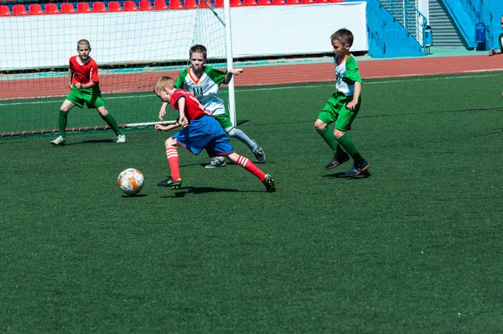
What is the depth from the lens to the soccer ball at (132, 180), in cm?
1180.6
